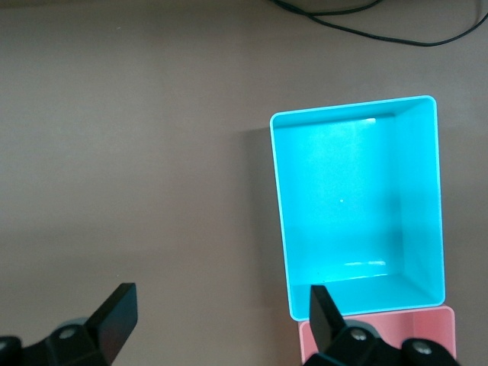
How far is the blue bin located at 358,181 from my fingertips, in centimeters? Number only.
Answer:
43.1
